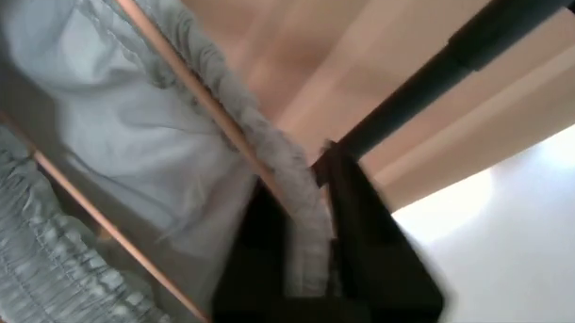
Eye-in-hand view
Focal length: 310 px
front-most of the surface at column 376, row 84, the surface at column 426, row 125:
The surface at column 376, row 84
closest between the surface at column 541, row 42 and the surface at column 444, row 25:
The surface at column 444, row 25
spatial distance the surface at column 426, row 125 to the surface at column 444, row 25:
31.2 cm
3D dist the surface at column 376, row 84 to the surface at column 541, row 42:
28.9 cm
